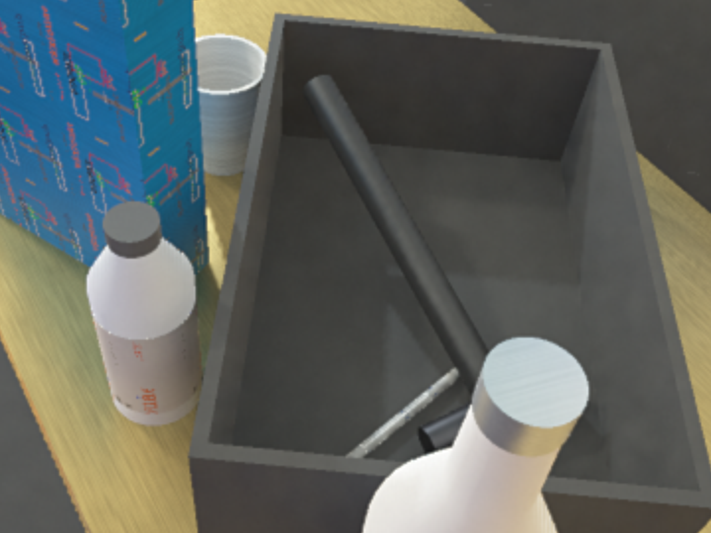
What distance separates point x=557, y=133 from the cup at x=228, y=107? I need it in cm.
about 27.9 centimeters

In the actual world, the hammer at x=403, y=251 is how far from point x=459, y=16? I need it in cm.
about 39.6 centimeters

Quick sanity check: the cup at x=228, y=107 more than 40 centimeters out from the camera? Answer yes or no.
yes

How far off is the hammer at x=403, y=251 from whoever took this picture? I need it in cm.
about 59.4 centimeters

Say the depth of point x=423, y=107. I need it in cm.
about 72.0 centimeters

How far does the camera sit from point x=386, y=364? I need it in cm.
about 60.7 centimeters

